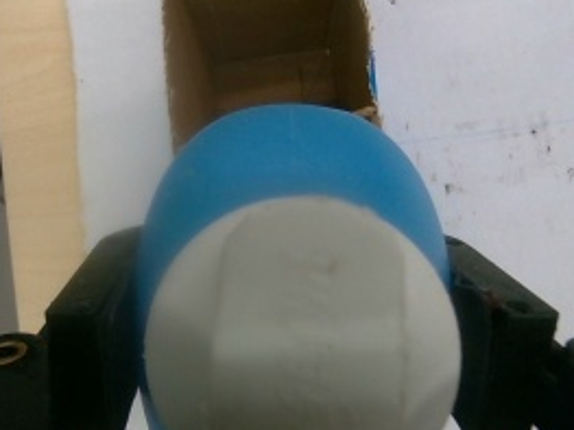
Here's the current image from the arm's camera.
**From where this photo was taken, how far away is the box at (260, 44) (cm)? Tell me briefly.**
The z-distance from the camera to the box at (260, 44) is 35.9 cm.

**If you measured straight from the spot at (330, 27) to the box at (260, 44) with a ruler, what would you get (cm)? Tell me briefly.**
The distance of the spot at (330, 27) from the box at (260, 44) is about 5.3 cm.

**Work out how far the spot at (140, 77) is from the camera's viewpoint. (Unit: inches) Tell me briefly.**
The distance between the lens and the spot at (140, 77) is 15.7 in.

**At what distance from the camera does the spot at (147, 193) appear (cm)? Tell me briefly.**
From the lens, the spot at (147, 193) is about 39.6 cm away.

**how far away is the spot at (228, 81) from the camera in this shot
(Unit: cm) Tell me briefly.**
In camera coordinates, the spot at (228, 81) has a depth of 38.5 cm.

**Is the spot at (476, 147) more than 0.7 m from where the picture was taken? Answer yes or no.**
no

